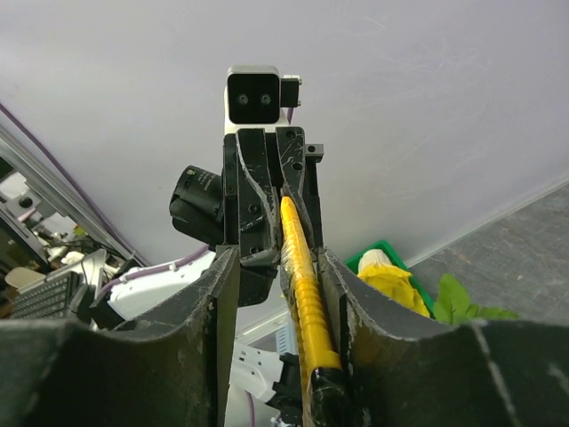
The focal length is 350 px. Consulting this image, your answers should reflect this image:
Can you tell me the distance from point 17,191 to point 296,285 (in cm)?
79.1

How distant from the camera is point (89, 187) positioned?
0.72 meters

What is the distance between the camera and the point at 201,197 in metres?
0.33

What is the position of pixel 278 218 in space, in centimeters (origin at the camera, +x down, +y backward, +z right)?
(0.2, -19.6, -0.2)

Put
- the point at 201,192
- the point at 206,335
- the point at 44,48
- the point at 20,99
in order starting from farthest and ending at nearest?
the point at 20,99, the point at 44,48, the point at 201,192, the point at 206,335

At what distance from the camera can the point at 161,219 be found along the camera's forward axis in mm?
764

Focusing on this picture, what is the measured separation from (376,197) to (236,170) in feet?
1.84

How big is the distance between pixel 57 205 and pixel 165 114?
0.999 feet

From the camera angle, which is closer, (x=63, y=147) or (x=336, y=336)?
(x=336, y=336)

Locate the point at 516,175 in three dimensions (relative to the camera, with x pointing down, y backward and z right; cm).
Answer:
(-8.4, -75.2, 50.9)

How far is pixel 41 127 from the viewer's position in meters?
0.66

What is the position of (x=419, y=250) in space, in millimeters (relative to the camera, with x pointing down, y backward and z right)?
(85, -810, 318)

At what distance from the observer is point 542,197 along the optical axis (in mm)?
694

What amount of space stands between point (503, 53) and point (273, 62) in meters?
0.42

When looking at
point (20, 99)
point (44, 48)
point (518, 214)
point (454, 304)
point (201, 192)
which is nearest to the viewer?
point (201, 192)

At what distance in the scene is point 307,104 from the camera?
2.161 ft

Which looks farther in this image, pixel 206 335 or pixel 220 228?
pixel 220 228

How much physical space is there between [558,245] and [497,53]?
362 mm

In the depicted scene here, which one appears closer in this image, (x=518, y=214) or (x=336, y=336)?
(x=336, y=336)

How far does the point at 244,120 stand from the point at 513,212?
66.5 cm

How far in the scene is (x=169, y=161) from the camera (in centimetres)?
70.2

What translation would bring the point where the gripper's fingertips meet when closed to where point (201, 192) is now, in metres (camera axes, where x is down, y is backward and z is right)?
(-0.038, -0.177, -0.074)

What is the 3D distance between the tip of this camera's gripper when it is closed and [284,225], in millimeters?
34

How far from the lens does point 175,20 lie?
1.905 feet

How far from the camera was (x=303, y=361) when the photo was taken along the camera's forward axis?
101mm

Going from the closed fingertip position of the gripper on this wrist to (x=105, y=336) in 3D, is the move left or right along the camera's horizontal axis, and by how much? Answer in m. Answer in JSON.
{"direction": "left", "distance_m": 0.019}

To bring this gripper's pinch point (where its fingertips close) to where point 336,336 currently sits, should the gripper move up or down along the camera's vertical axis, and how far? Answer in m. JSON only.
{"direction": "down", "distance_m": 0.018}
